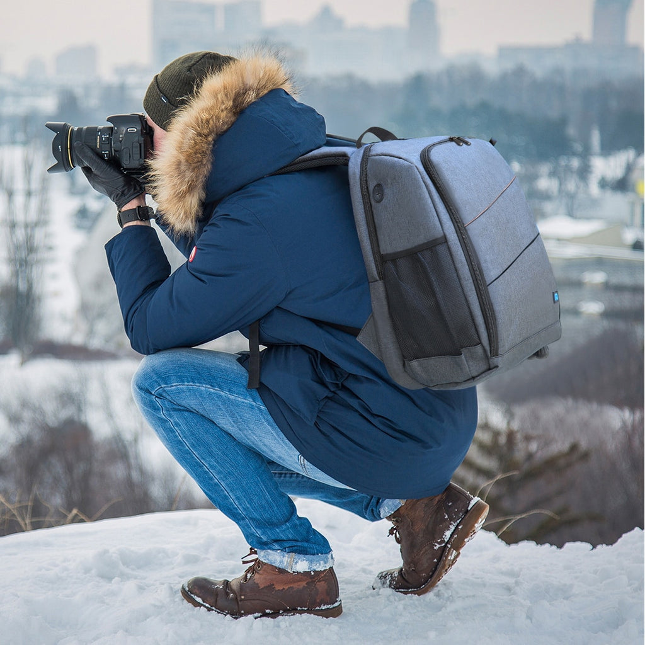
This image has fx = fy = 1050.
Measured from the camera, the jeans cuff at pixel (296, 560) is 1.95 meters away.
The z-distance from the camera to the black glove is 2.05 meters.
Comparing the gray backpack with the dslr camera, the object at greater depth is the dslr camera.
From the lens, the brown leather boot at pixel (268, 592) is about 1.95 meters away.
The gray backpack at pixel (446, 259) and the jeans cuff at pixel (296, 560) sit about 0.63 meters from each other.
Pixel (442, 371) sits 1.84 meters from the camera.
